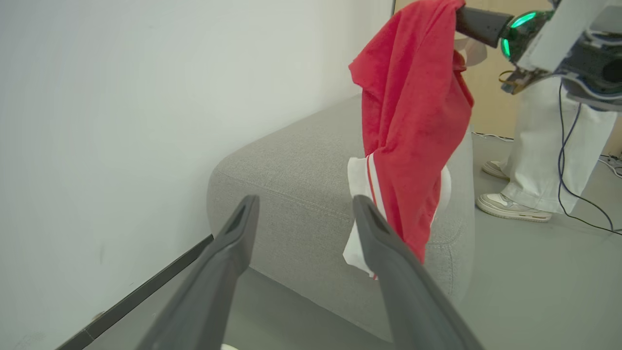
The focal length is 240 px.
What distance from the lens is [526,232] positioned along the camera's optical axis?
789mm

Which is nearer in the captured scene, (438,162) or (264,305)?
(438,162)

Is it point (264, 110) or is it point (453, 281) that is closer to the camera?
point (453, 281)

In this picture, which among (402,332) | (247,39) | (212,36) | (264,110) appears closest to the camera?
(402,332)

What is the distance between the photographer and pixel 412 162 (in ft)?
0.681

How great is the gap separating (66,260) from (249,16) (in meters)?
0.672

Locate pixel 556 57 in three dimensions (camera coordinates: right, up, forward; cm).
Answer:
(17.6, 8.0, 15.9)

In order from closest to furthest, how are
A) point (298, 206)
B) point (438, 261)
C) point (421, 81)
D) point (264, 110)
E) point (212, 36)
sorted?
1. point (421, 81)
2. point (438, 261)
3. point (298, 206)
4. point (212, 36)
5. point (264, 110)

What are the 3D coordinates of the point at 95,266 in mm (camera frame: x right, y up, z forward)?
(-439, -200, 468)

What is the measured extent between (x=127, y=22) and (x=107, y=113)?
0.167 meters

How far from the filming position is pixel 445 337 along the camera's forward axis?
0.162ft

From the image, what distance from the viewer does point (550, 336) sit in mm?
489

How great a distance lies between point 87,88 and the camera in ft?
1.261

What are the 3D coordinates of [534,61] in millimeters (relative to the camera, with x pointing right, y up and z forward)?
(168, 80, 168)

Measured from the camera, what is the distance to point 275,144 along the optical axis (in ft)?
1.836

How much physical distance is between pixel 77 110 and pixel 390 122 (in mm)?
494

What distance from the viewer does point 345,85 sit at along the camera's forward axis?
1.211 metres

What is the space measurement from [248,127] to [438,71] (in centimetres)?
61.6

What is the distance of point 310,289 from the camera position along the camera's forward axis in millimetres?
447

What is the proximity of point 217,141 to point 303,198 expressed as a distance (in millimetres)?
359

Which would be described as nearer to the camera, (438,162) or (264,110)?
(438,162)

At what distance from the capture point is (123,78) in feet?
1.394

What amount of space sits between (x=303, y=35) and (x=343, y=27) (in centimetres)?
31.0
